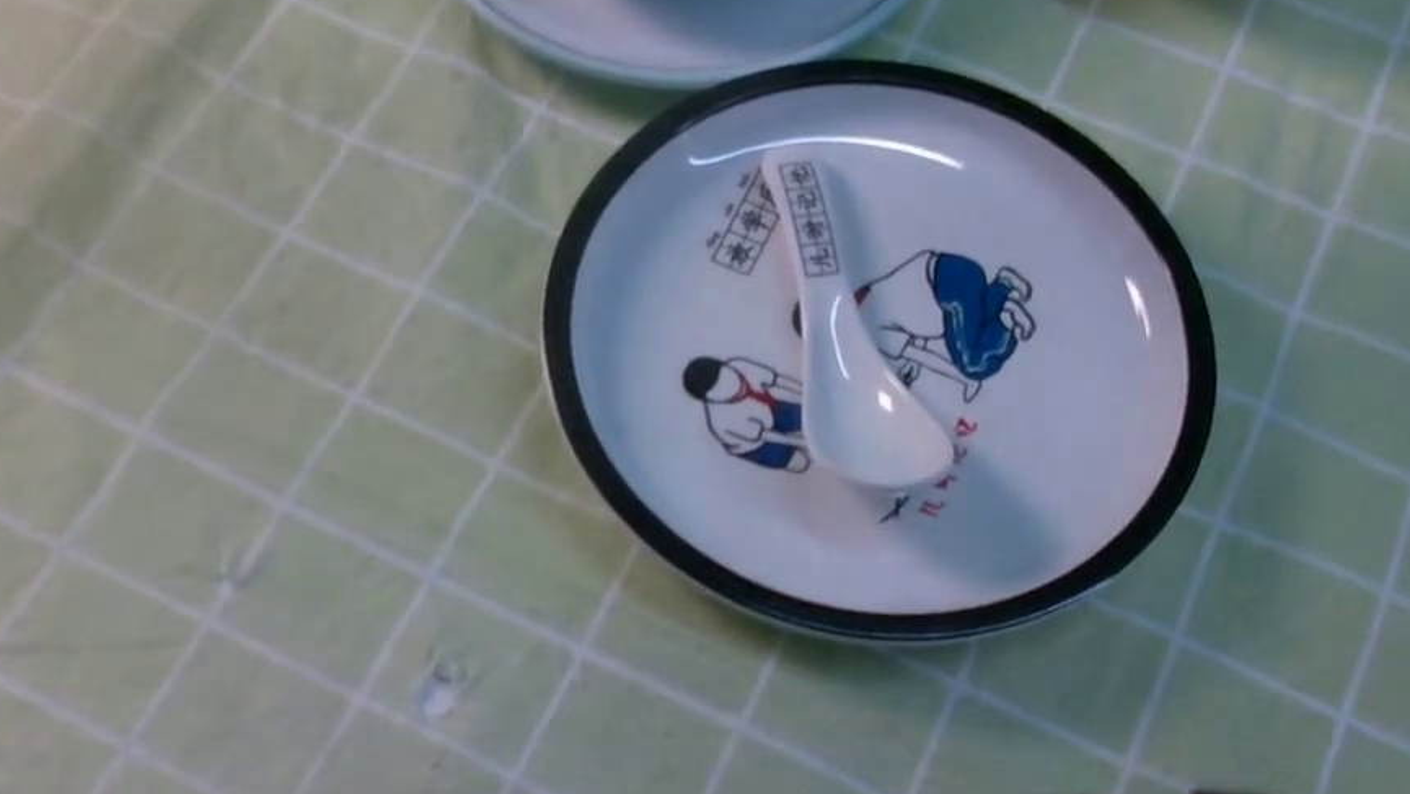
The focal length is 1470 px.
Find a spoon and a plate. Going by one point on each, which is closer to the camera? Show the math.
Spoon: pixel (882, 442), depth ≈ 40.3 cm
Plate: pixel (1035, 299), depth ≈ 44.3 cm
Compare the depths: 40.3 < 44.3
Answer: spoon
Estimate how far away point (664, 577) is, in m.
0.412
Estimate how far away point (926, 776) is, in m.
0.391
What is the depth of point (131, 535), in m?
0.416
